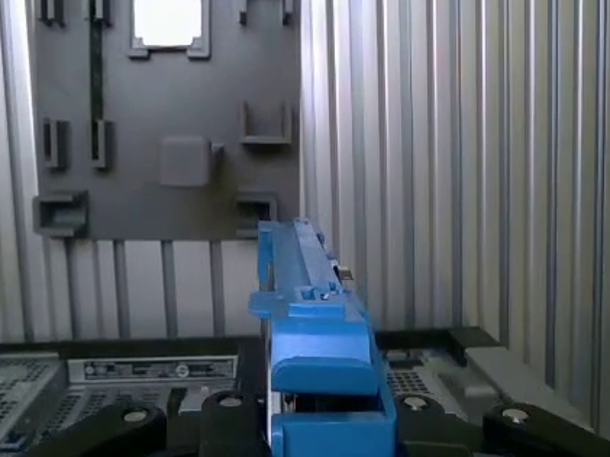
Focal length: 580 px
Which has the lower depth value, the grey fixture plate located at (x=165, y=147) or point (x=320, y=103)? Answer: grey fixture plate located at (x=165, y=147)
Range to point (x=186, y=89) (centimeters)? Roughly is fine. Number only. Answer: 44
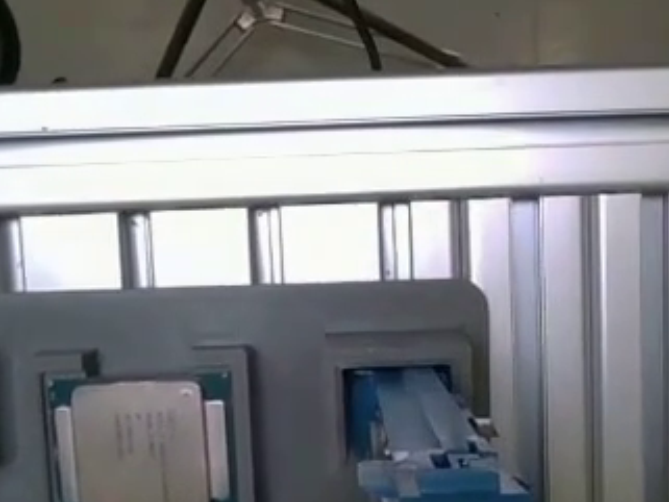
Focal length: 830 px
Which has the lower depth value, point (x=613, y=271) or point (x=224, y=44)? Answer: point (x=613, y=271)
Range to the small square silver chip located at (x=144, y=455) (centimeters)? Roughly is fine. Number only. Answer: 24
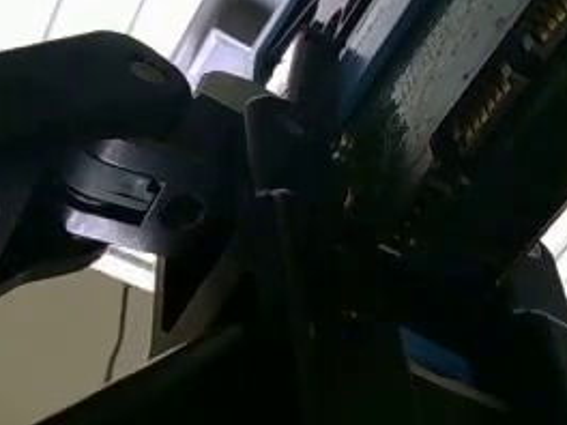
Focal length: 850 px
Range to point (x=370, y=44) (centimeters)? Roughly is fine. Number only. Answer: 13
